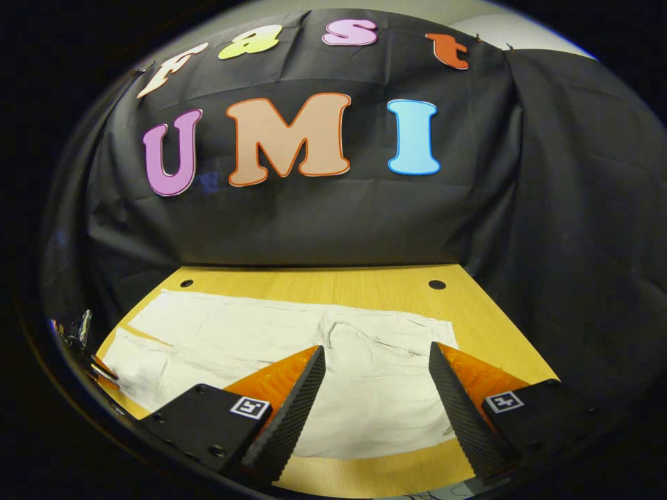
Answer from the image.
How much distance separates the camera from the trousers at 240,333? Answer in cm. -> 45.6 cm
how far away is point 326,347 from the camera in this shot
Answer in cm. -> 41.1 cm
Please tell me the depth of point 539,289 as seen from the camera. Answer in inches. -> 21.4 in
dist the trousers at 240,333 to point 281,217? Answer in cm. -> 40.5 cm
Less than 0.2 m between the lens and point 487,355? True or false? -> False
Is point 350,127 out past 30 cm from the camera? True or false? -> True
